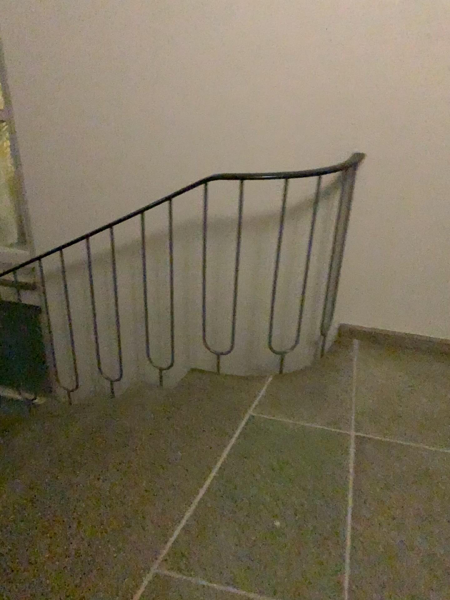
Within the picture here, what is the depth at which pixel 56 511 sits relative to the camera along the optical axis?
172cm

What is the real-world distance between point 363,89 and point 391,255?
2.42 feet

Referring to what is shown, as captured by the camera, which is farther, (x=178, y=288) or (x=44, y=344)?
(x=44, y=344)

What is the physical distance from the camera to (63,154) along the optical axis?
2523 mm

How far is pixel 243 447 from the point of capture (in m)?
1.85

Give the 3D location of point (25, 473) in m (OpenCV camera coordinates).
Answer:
(-0.83, 0.75, 2.08)

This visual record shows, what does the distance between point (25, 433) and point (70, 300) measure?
768 mm

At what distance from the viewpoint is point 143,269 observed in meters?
2.38

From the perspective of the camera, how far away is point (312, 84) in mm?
2051

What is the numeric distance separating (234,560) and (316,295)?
4.24 feet

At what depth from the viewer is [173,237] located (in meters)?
2.35

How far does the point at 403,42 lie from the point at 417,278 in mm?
1003

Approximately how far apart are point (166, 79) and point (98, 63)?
334mm

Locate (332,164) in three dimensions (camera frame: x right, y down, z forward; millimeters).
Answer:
(475, -565, 2168)

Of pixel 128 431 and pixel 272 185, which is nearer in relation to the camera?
pixel 128 431

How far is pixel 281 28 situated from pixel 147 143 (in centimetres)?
78

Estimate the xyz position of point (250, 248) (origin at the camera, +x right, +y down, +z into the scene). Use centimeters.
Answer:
(13, -22, 243)

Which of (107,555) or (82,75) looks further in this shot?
(82,75)

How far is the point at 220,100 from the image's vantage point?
85.8 inches

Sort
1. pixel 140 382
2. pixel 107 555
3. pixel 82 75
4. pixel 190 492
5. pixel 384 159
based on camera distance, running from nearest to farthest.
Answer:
pixel 107 555 < pixel 190 492 < pixel 384 159 < pixel 82 75 < pixel 140 382

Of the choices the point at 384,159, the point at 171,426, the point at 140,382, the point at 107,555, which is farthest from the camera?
the point at 140,382

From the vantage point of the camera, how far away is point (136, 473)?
1737mm

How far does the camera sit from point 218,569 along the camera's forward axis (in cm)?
143
